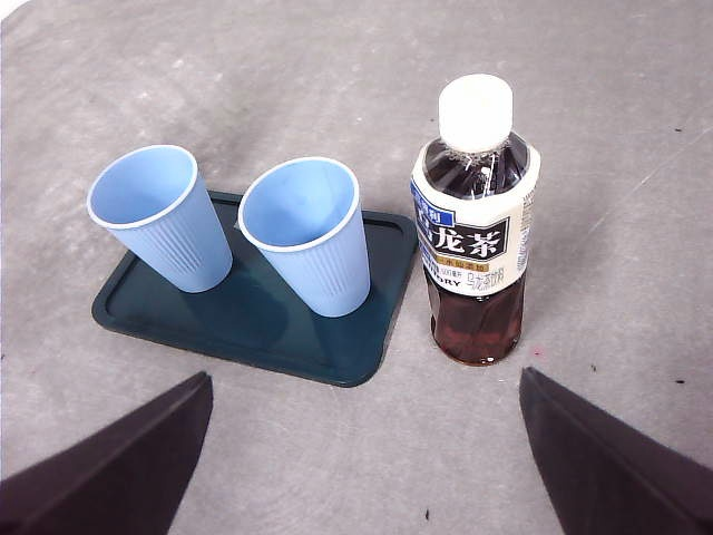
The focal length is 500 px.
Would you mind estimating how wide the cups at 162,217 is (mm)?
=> 79
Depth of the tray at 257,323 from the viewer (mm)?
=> 410
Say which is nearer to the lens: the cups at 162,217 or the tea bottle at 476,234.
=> tea bottle
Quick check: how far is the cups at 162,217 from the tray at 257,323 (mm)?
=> 113
